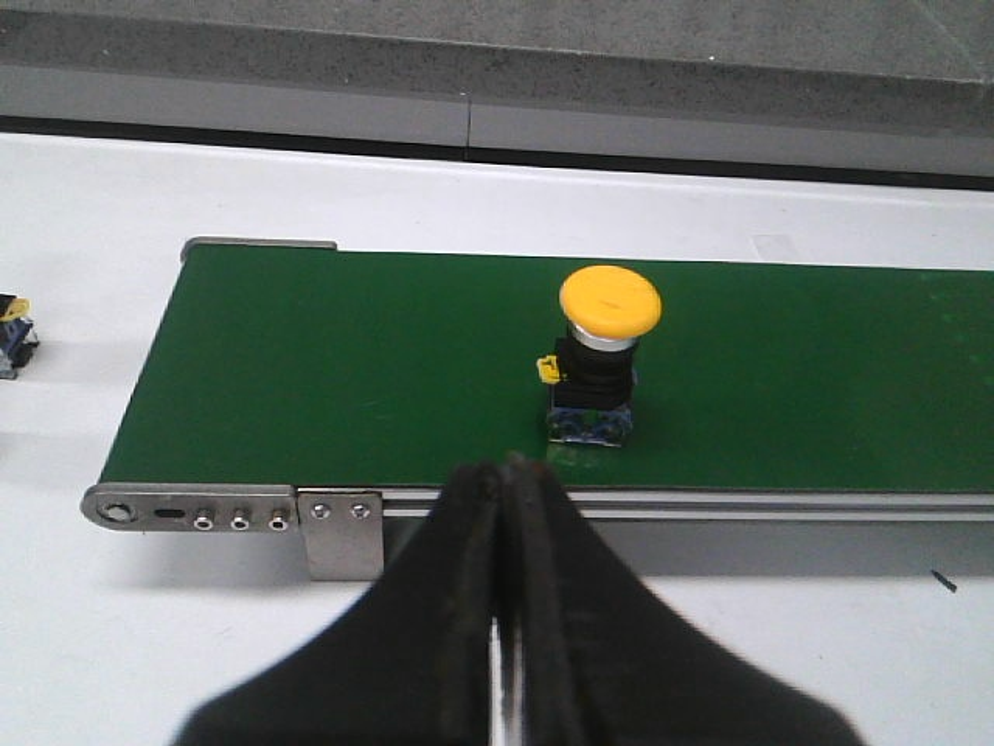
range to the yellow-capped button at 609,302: 29.2 cm
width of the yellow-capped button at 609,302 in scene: 3.9 cm
